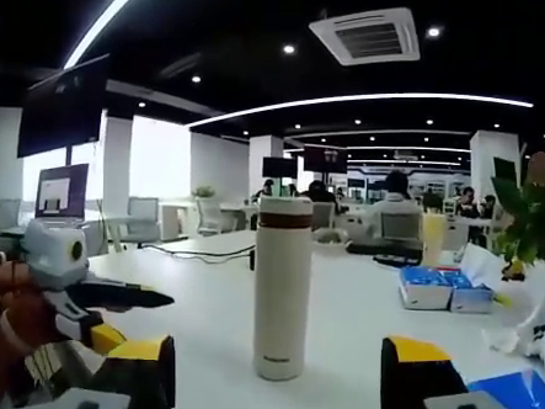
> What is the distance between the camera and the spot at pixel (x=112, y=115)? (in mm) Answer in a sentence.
Seen from the camera, the spot at pixel (x=112, y=115) lies at a depth of 4202 millimeters.
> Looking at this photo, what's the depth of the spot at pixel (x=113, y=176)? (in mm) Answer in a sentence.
Relative to the camera, the spot at pixel (x=113, y=176) sits at a depth of 4249 millimeters.
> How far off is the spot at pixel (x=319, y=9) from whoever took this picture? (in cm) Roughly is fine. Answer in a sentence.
From the viewpoint of this photo, the spot at pixel (x=319, y=9) is 217 centimeters away.
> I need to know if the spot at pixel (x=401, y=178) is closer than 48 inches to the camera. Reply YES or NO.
NO
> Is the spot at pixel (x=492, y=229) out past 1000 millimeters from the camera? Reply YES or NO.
YES
